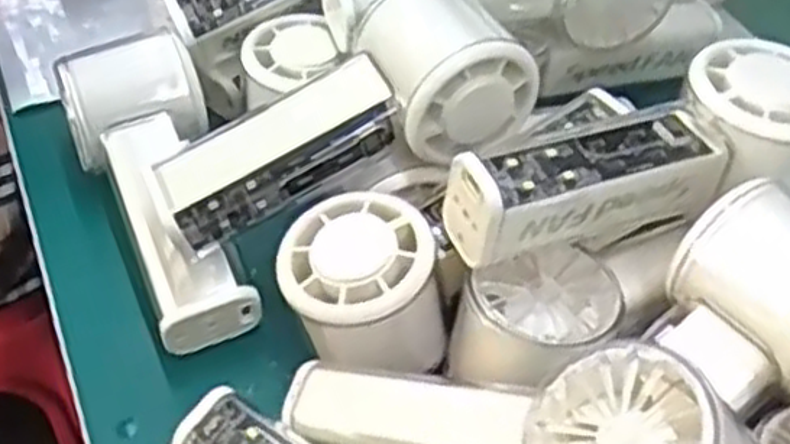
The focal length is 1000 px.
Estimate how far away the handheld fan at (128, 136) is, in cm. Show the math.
Edge pixels: (118, 41), (208, 347)
True span ≈ 13.8 cm
Apparent span = √((208 - 118)² + (347 - 41)²) = 319 px
Distance = focal length · true span / apparent span = 1000 · 13.8 / 319 = 43.3 cm
